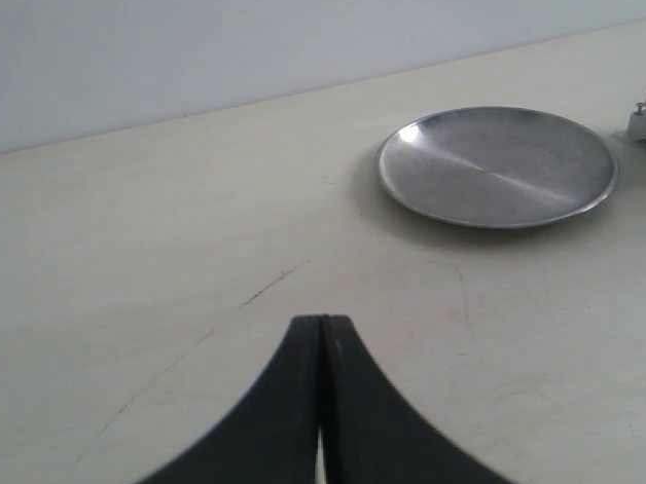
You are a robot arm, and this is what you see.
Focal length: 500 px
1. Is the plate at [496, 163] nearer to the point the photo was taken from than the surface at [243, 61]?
Yes.
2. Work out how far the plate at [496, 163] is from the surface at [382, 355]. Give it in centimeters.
Around 23.7cm, point to point.
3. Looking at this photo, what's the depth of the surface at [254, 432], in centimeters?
Roughly 7.2cm.
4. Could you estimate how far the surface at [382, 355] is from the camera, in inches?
12.7in, roughly.
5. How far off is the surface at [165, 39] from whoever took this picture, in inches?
23.0in, roughly.
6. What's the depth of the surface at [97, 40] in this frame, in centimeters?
That's 57.0cm.
